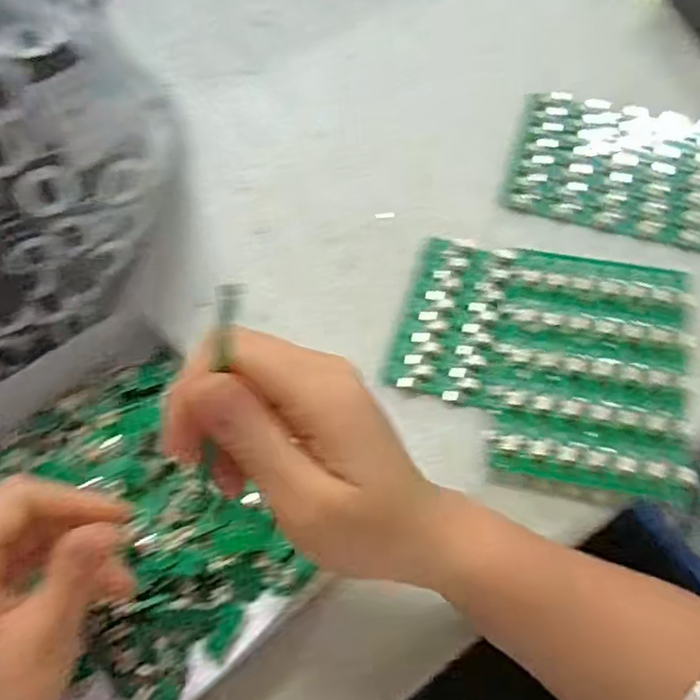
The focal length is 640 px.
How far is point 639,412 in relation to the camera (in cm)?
37.1

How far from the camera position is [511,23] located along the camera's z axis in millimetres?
545

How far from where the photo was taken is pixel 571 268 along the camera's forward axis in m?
0.423

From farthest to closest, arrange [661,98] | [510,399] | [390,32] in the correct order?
[390,32]
[661,98]
[510,399]

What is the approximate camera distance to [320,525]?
0.727 ft

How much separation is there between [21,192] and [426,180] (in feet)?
0.891

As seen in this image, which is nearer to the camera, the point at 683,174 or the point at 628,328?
the point at 628,328

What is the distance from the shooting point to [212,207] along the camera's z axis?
19.25 inches

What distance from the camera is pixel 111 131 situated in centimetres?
37.0

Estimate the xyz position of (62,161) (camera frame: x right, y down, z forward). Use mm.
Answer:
(-150, -98, 353)

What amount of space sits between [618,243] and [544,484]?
186mm

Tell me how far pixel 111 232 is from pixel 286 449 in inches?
9.85

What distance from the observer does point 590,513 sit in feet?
1.202

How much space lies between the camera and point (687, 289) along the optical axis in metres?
0.409

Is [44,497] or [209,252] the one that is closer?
[44,497]

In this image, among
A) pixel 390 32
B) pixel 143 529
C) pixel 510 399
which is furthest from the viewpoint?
pixel 390 32

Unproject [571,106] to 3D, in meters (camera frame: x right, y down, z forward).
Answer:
(0.177, -0.192, 0.506)

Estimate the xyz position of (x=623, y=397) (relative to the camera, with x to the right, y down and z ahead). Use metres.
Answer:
(0.167, 0.030, 0.378)

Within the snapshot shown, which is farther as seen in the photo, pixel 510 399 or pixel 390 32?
pixel 390 32

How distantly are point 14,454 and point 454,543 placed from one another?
274 mm

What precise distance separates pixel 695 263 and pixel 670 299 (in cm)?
4.2

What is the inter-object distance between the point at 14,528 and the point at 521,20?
530 millimetres

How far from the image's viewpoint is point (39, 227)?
36.7 cm
